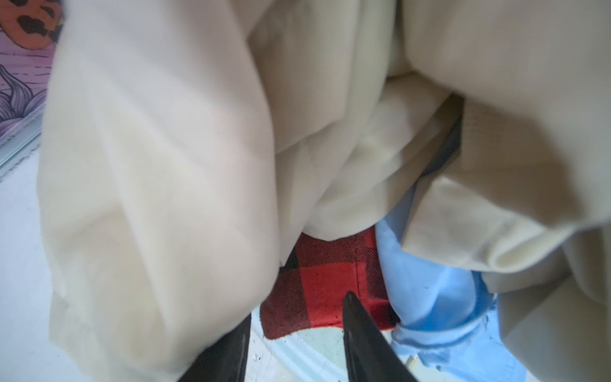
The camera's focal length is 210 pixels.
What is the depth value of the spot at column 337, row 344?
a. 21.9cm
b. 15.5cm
b. 15.5cm
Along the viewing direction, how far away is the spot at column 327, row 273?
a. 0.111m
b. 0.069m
a. 0.111m
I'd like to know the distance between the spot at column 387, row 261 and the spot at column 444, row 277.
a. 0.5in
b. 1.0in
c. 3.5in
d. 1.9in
b. 1.0in
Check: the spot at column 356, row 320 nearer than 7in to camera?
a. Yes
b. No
a. Yes
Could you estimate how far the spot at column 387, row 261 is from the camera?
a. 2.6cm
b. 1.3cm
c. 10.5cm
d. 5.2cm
c. 10.5cm
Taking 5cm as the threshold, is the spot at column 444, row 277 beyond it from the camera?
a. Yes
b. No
a. Yes
